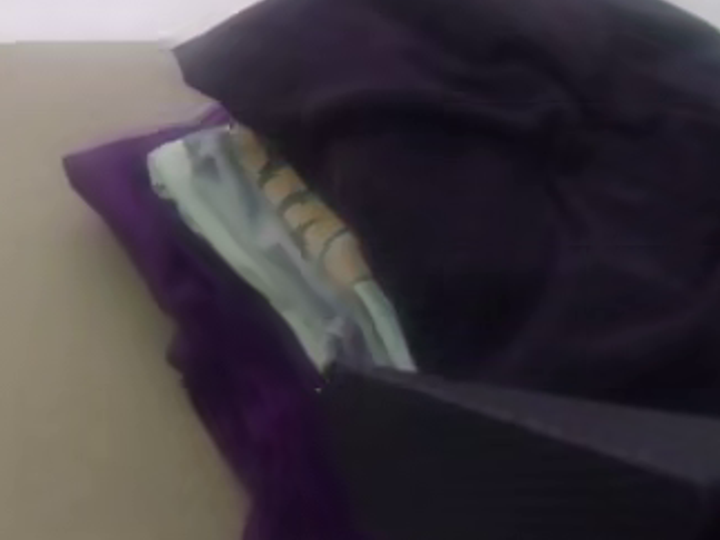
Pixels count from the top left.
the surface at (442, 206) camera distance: 23.3 centimetres
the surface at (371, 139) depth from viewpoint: 25.5 centimetres
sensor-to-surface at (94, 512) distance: 28.9 centimetres
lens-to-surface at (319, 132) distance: 26.7 centimetres
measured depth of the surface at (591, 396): 17.7 centimetres
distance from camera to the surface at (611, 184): 22.7 centimetres
